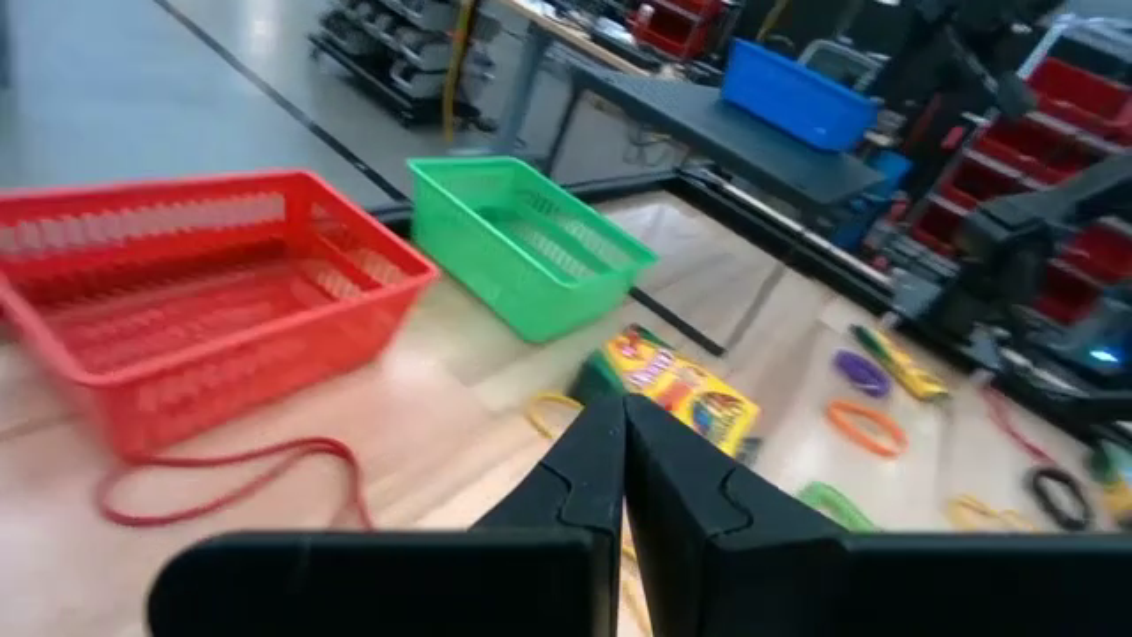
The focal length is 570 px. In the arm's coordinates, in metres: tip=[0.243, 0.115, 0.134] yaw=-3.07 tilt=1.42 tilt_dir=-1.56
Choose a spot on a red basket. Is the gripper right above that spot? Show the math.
Red basket: pixel (202, 292)
Spot straight below the gripper: below the picture
Offset right in the picture ~ -0.165 m
Offset up in the picture ~ 0.175 m
Picture right, in the arm's axes = (cos(yaw), sin(yaw)) = (cos(-3.07), sin(-3.07)) = (-0.997, -0.072)
Picture up, in the arm's axes = (-sin(yaw), cos(yaw)) = (0.072, -0.997)
Move = offset right * picture right + offset up * picture up = -0.165 * (-0.997, -0.072) + 0.175 * (0.072, -0.997) = (0.177, -0.163) m
New position = tip + move = (0.243, 0.115) + (0.177, -0.163) = (0.420, -0.048) m
Length of the move = sqrt(0.177**2 + (-0.163)**2) = 0.241 m
Lined up (within 0.02 m)? 0.241 >= 0.02, so no
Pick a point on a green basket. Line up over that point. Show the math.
Green basket: pixel (559, 237)
Spot straight below the gripper: below the picture
Offset right in the picture ~ 0.015 m
Offset up in the picture ~ 0.335 m
Picture right, in the arm's axes = (cos(yaw), sin(yaw)) = (cos(-3.07), sin(-3.07)) = (-0.997, -0.072)
Picture up, in the arm's axes = (-sin(yaw), cos(yaw)) = (0.072, -0.997)
Move = offset right * picture right + offset up * picture up = 0.015 * (-0.997, -0.072) + 0.335 * (0.072, -0.997) = (0.009, -0.335) m
New position = tip + move = (0.243, 0.115) + (0.009, -0.335) = (0.252, -0.220) m
Length of the move = sqrt(0.009**2 + (-0.335)**2) = 0.335 m
Already lined up (within 0.02 m)? 0.335 >= 0.02, so no
